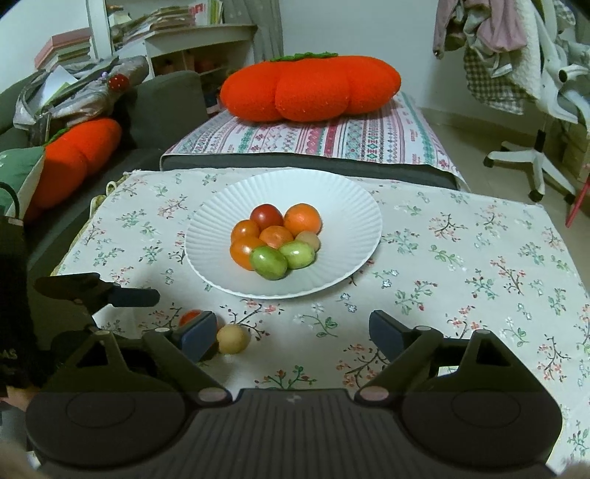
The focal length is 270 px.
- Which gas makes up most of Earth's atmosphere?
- Nitrogen makes up most of Earth's atmosphere.
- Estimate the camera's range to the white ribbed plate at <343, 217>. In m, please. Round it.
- 0.30 m
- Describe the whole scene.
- A table with a floral cloth holds a white plate of small colorful produce, with a couple more pieces lying near the black gripper in the foreground. Behind it are a patterned seat with a plump orange-red cushion, a dark sofa on the left and shelves stacked with papers or books. On the right, clothes hang over a white office chair on wheels.
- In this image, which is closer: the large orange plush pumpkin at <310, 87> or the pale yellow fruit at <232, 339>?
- the pale yellow fruit
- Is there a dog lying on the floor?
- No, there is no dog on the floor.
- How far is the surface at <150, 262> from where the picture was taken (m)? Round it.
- 0.32 m
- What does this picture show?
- A black two-jawed gripper faces a table where small red, orange and green fruits or tomatoes sit on a white plate, with a living area behind it.
